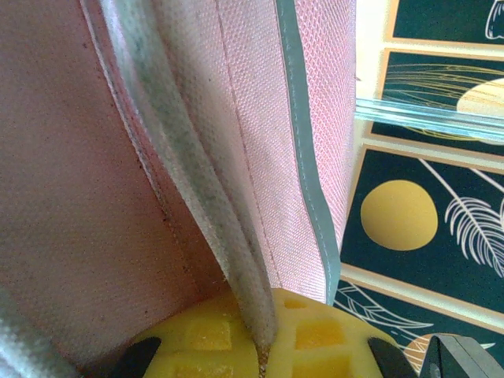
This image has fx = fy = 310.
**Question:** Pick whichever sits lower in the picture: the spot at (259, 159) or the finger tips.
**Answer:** the finger tips

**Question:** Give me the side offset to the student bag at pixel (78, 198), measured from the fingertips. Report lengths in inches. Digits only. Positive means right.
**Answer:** -1.3

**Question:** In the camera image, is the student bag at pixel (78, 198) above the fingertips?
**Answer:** yes

